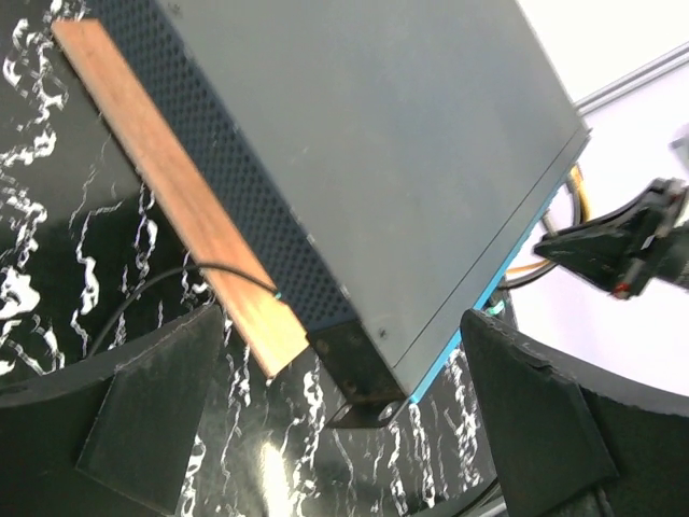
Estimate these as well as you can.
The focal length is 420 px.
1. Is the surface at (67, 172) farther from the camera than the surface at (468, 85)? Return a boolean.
True
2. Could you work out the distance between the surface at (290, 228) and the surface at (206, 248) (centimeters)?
32.1
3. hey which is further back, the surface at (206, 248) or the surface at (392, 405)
surface at (206, 248)
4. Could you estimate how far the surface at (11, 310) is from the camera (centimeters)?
34.6
